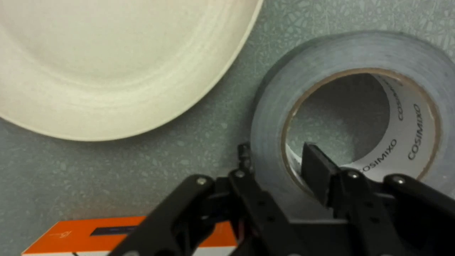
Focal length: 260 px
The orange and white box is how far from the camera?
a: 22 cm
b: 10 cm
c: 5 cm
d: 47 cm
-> a
